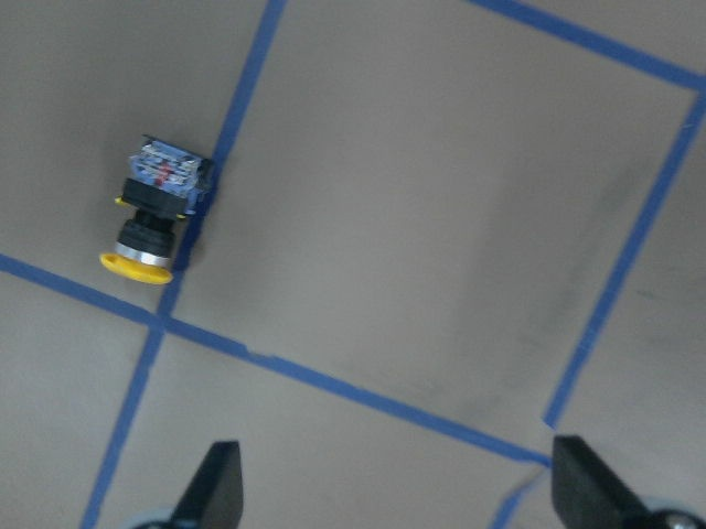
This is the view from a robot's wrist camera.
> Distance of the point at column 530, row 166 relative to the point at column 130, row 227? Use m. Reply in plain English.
About 0.227 m.
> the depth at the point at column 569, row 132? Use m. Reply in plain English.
Somewhere near 0.294 m.
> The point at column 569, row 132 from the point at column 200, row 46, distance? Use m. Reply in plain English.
approx 0.218 m
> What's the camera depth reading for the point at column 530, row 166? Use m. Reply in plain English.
Estimated at 0.296 m.
